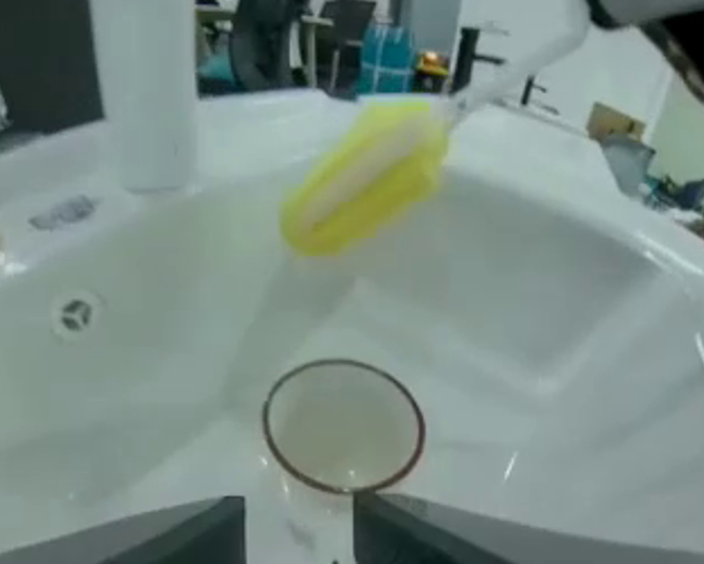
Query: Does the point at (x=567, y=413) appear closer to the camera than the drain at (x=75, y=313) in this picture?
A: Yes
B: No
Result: B
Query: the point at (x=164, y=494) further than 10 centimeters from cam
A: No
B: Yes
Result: B
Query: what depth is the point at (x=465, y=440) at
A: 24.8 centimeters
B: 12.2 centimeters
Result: A
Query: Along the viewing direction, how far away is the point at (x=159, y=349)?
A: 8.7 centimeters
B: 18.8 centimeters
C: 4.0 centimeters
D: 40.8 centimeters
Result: B
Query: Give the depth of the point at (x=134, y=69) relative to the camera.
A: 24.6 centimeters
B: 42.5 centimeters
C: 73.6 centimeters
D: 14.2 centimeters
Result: D
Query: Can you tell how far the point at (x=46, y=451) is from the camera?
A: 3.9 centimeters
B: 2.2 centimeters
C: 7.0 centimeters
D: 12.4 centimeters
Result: D
